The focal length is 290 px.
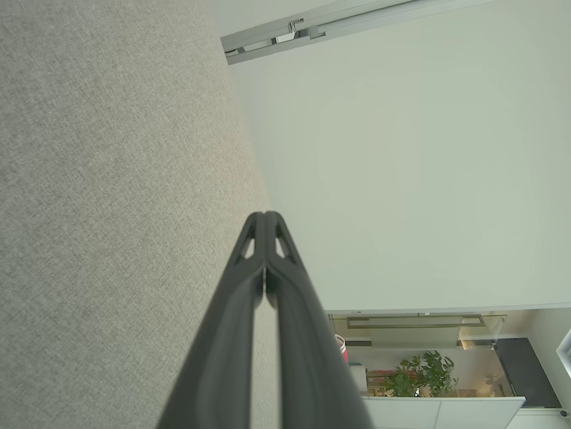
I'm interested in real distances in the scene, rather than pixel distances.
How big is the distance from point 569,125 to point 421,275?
1.746ft

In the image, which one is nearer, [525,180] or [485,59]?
[485,59]

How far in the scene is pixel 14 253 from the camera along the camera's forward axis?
4.46 inches

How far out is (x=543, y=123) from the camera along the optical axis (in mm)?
691

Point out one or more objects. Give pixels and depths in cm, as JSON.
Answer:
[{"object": "potted plant", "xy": [420, 372], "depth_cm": 367.1}]

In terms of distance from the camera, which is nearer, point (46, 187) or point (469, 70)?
point (46, 187)

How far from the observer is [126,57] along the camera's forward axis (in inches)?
7.04

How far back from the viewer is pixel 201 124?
264 millimetres

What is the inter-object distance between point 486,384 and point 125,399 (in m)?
4.324

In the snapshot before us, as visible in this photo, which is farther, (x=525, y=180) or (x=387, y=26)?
(x=525, y=180)

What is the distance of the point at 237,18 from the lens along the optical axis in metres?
0.602

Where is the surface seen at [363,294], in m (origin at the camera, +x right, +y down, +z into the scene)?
(0.268, 0.277, 1.047)

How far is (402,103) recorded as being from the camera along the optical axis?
0.702 m

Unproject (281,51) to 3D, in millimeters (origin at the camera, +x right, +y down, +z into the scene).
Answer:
(-8, -365, 638)

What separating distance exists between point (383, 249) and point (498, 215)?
30.7 centimetres

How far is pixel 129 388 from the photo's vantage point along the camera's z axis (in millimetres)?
170

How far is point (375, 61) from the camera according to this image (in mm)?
656

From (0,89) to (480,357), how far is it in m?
4.477
